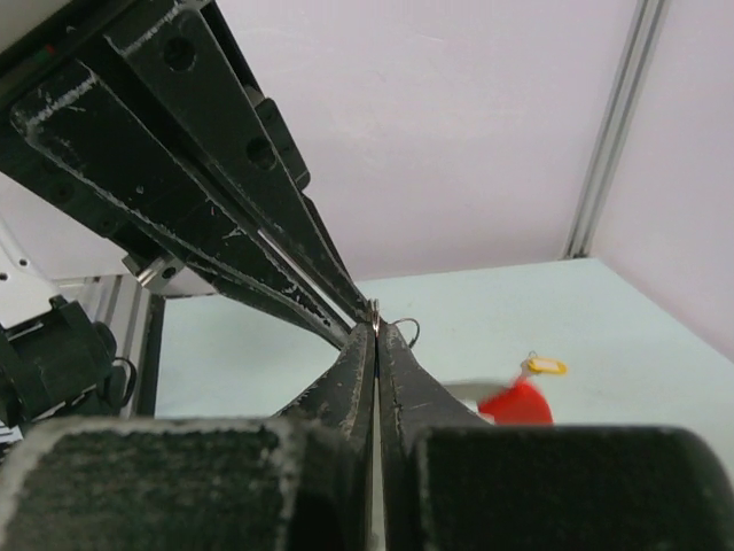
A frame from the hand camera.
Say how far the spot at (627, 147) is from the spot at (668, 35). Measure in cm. 16.5
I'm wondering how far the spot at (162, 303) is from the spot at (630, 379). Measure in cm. 60.9
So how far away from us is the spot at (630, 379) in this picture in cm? 59.0
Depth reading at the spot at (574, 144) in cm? 80.0
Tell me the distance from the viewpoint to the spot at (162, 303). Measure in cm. 67.1
